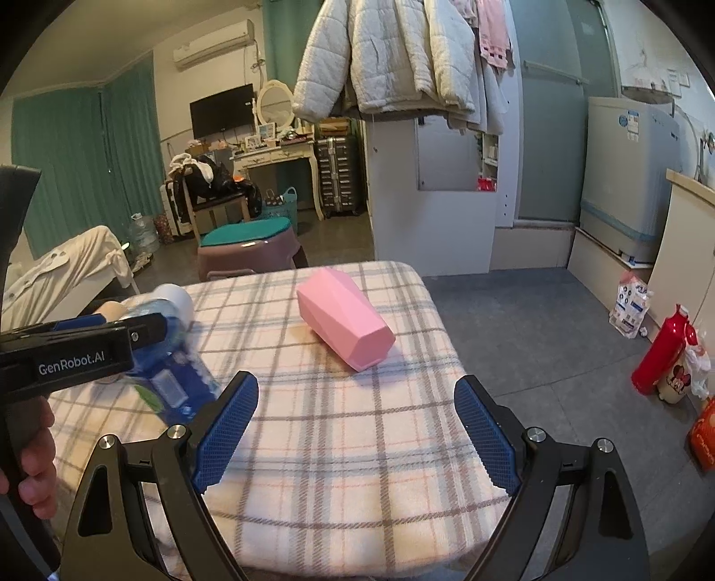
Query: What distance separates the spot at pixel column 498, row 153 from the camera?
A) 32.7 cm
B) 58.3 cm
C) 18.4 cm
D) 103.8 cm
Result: D)
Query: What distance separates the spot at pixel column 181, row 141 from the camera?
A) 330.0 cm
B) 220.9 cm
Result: B)
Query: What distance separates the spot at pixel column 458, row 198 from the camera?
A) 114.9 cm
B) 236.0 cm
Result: A)
